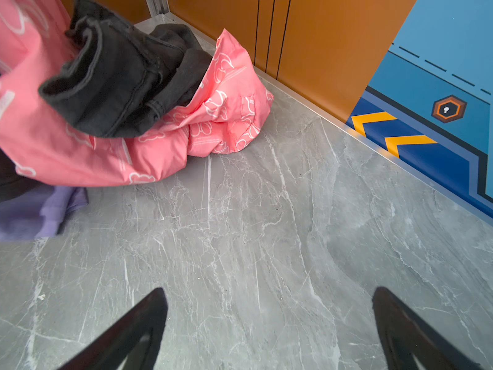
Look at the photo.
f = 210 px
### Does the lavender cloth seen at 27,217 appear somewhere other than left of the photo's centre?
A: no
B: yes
A

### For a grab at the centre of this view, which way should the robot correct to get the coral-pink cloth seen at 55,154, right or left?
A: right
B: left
B

